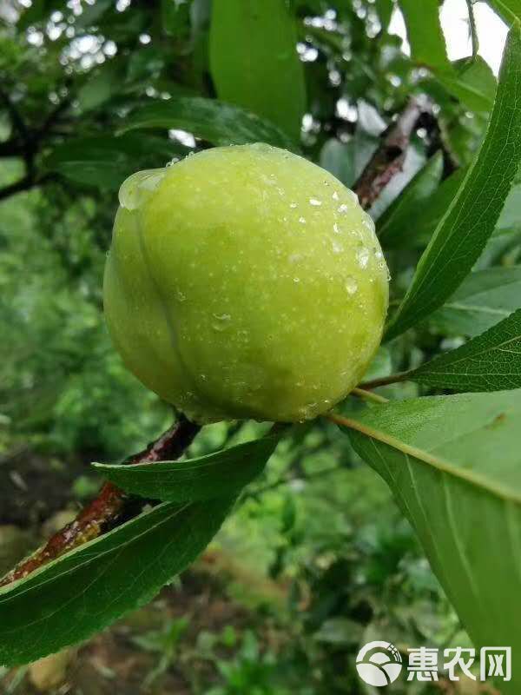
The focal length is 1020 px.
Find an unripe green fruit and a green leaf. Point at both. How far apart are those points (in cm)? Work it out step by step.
Unripe green fruit: pixel (245, 285), depth ~ 16.3 cm
Green leaf: pixel (194, 473), depth ~ 17.3 cm
Difference in the image plane ~ 3.2 cm
Depth difference = 17.3 - 16.3 = 1.0 cm
Straight-line distance = sqrt(difference in the image plane**2 + depth difference**2) = sqrt(3.2**2 + 1.0**2) = 3.4 cm
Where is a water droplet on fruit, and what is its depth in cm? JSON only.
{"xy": [140, 187], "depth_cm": 17.3}
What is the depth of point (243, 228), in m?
0.16
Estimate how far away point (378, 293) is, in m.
0.18
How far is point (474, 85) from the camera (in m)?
0.21
